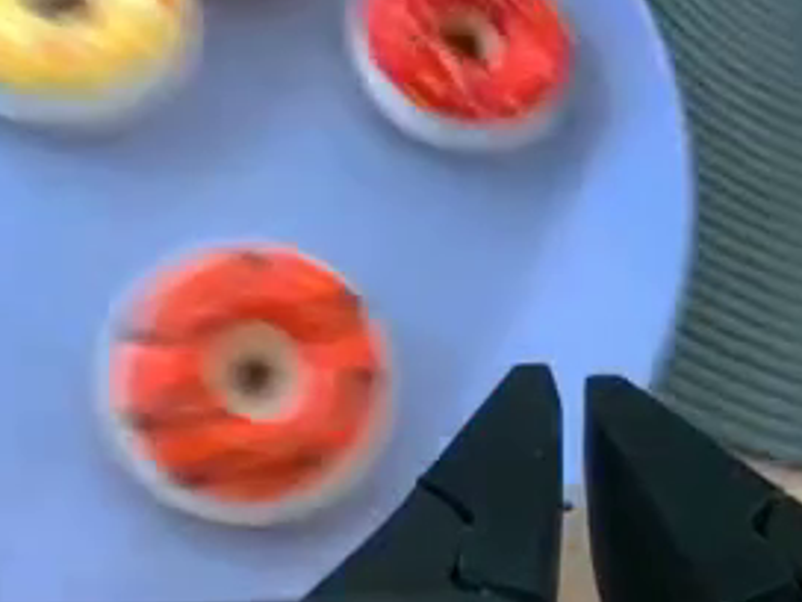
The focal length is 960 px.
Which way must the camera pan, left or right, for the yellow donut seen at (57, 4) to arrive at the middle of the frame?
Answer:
left
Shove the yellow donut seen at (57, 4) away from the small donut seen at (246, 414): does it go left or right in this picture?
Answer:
left
